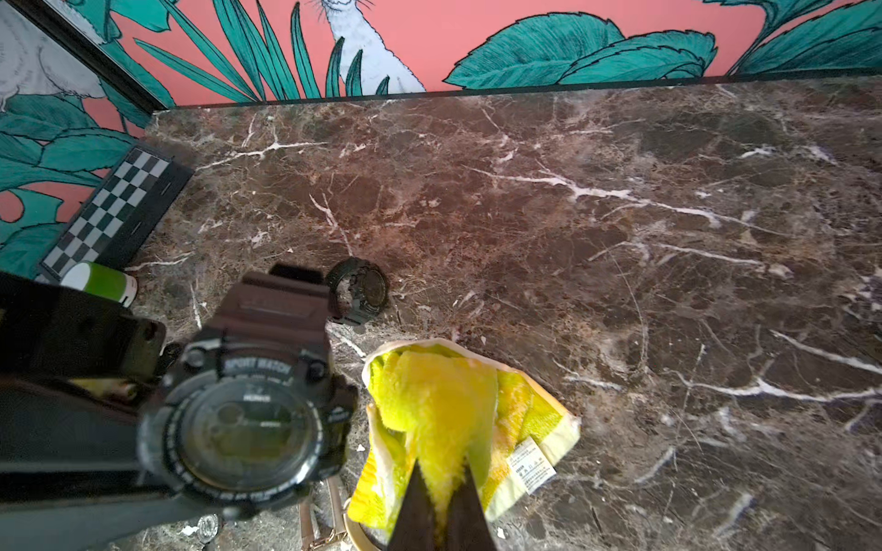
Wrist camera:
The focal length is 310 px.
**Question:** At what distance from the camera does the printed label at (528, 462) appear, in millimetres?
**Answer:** 271 mm

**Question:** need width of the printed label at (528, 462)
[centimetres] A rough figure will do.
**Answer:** 3 cm

